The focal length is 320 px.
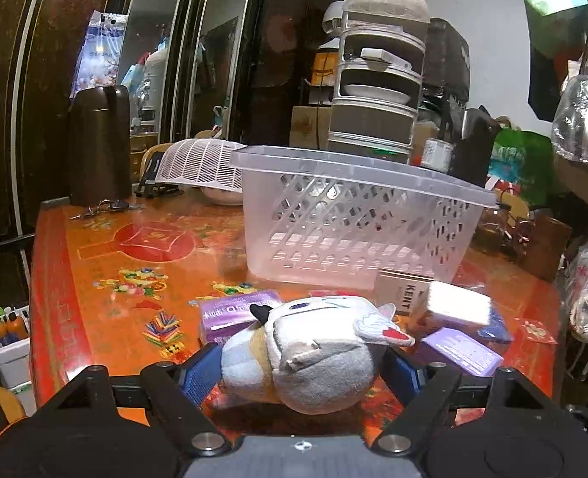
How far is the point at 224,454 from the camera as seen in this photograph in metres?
0.052

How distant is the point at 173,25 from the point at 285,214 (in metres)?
1.154

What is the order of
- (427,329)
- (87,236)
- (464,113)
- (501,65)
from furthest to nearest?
(501,65)
(464,113)
(87,236)
(427,329)

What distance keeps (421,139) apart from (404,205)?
910mm

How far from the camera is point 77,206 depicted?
55.1cm

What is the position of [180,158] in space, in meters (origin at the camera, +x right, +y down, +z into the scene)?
(-0.193, -0.141, 0.505)

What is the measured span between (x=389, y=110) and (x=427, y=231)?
52.1 cm

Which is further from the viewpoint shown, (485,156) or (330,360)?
(485,156)

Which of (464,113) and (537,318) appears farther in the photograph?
(464,113)

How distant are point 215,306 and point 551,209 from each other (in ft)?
3.912

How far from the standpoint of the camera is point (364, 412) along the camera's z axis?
0.169m

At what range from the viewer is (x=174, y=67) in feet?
3.417

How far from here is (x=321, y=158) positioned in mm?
435

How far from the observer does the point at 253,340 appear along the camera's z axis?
13.3 cm

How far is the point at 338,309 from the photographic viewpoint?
0.454ft

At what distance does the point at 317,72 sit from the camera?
1.430 meters

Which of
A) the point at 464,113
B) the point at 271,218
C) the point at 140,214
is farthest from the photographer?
the point at 464,113

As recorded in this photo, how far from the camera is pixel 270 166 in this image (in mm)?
266

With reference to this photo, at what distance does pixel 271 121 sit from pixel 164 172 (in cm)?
105.0

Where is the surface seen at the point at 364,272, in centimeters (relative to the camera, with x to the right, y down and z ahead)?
(7.3, 3.4, 31.9)

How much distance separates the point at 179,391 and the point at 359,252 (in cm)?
25.2

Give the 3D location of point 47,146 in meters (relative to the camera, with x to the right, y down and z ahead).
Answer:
(-0.802, -0.332, 0.768)
